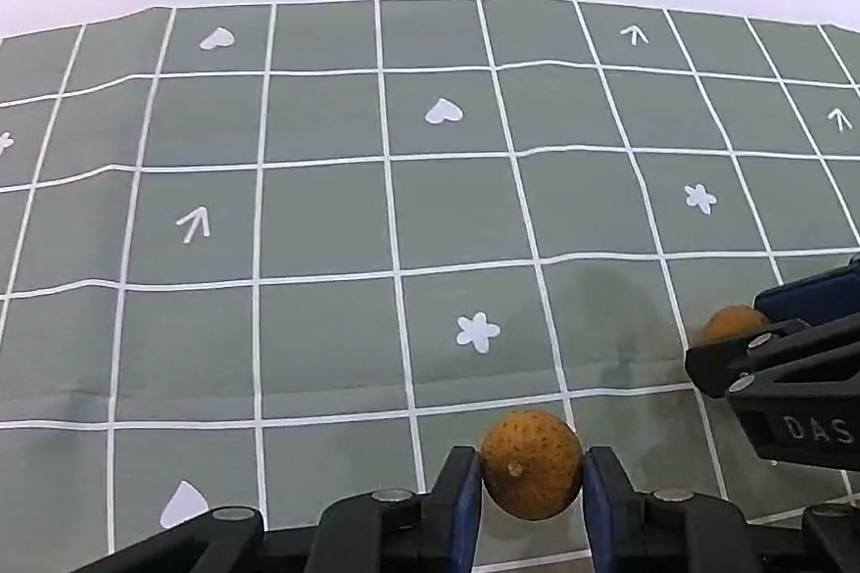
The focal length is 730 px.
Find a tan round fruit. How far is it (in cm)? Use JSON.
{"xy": [528, 453], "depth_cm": 15.1}
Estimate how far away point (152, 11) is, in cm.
28.7
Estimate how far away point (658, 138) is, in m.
0.297
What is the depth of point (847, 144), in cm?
32.3
